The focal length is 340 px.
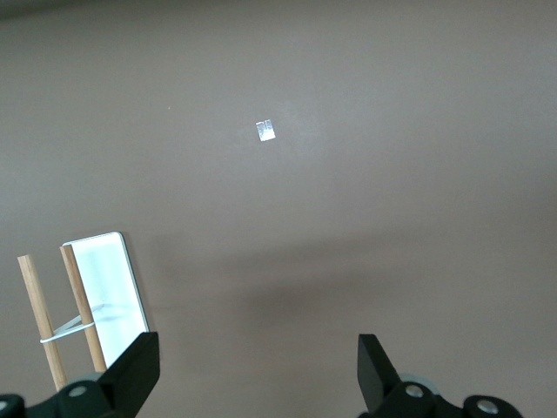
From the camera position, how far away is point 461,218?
546 mm

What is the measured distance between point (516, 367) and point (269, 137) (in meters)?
0.571

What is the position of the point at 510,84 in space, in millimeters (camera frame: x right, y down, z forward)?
(357, -199, 521)

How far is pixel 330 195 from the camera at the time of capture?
1.805ft

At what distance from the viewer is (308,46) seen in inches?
20.70

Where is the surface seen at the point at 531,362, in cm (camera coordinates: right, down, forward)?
(42.4, 25.4, 56.8)

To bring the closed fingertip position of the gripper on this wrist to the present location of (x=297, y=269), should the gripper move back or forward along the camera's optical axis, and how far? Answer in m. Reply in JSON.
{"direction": "forward", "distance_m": 0.402}

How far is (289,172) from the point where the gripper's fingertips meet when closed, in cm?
40.6

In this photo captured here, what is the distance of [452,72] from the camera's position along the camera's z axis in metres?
0.522

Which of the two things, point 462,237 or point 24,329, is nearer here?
point 462,237

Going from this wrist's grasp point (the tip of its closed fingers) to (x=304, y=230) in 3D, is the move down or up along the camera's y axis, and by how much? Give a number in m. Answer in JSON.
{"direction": "up", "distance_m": 0.033}

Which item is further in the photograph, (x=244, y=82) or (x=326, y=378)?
(x=326, y=378)

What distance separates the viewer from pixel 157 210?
0.564m

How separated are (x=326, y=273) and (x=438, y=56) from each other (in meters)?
0.385

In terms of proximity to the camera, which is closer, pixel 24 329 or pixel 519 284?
pixel 519 284

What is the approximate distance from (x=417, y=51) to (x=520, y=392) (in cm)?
59.5

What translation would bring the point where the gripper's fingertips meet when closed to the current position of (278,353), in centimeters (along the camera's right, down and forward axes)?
(0.5, 18.1, 41.9)

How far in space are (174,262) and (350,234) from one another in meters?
0.299

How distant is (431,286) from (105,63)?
2.121 ft

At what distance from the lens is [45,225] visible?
57.4 centimetres

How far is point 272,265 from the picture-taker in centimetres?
56.7

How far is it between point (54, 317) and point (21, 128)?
1.080 feet

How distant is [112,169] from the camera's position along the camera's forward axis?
1.834 ft

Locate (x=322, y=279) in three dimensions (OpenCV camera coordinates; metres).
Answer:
(0.069, 0.113, 0.566)

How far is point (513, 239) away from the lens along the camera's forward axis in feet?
1.793
